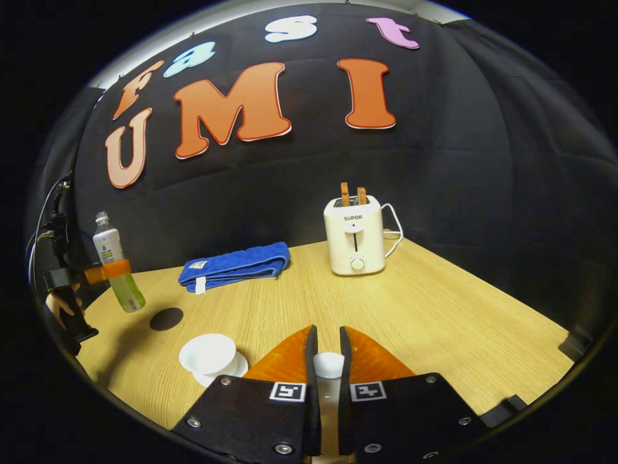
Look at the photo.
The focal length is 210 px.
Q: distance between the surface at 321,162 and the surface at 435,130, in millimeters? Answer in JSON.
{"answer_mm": 413}
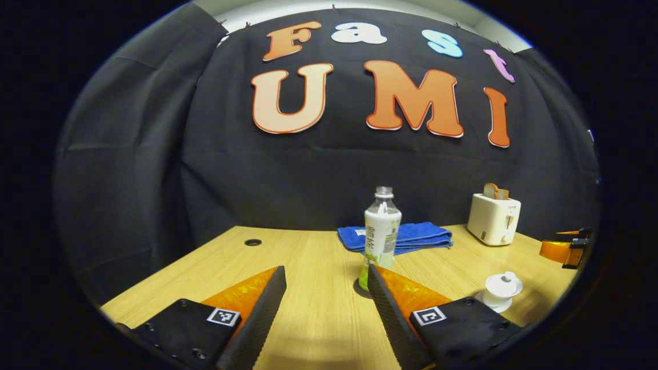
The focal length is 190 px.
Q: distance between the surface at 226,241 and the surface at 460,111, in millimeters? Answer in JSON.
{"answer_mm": 963}
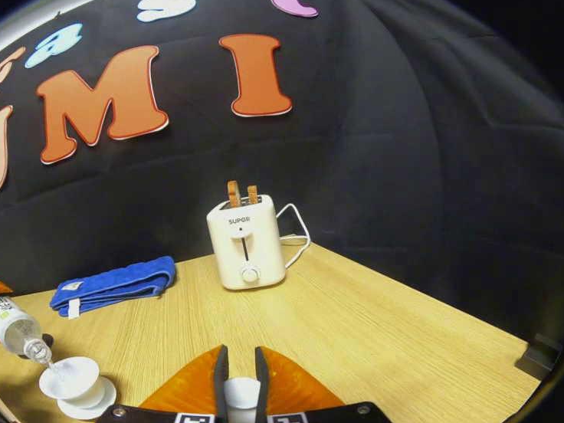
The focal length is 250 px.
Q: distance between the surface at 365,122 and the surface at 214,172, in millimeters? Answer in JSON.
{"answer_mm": 446}
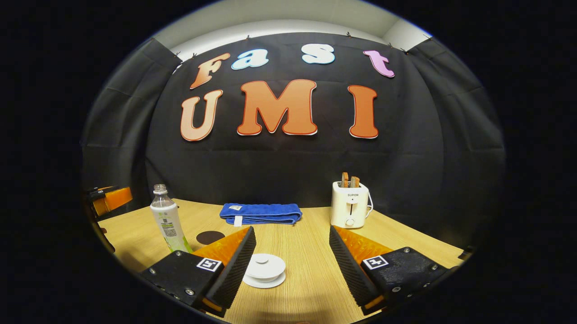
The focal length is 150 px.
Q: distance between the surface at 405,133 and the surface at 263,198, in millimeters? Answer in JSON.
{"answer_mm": 840}
